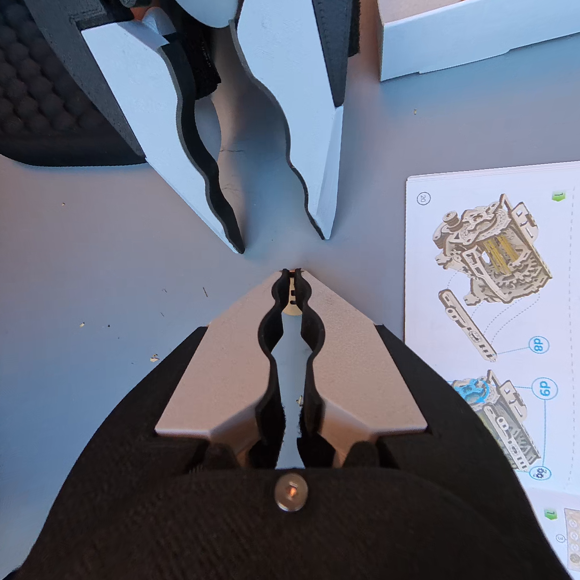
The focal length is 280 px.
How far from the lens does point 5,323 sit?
0.763 ft

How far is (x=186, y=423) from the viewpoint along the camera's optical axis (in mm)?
65

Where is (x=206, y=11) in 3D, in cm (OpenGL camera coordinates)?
(-3.2, 10.7, -11.2)

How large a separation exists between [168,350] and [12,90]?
0.200 m

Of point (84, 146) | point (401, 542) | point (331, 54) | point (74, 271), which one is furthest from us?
point (74, 271)

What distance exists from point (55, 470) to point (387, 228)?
30.3 cm

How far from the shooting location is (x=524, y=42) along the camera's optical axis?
0.127 meters

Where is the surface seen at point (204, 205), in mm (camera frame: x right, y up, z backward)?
(-40, 40, -136)

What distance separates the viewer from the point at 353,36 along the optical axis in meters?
0.134

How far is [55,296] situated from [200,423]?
21.8 centimetres

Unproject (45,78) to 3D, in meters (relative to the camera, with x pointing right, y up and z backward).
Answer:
(-0.156, 0.134, -0.187)

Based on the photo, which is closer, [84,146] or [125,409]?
[125,409]

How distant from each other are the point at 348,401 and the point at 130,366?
0.184m

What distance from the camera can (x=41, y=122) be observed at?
0.618 ft

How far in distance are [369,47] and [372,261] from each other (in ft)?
0.366

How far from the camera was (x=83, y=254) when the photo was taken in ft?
0.681

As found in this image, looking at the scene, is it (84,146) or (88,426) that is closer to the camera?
(84,146)

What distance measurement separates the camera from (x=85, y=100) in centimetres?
17.9

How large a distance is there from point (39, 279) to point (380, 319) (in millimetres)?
252

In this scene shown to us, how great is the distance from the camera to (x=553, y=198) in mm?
128

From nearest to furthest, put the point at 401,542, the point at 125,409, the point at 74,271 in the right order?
the point at 401,542, the point at 125,409, the point at 74,271

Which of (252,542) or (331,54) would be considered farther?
(331,54)

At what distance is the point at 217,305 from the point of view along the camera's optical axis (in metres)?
0.179
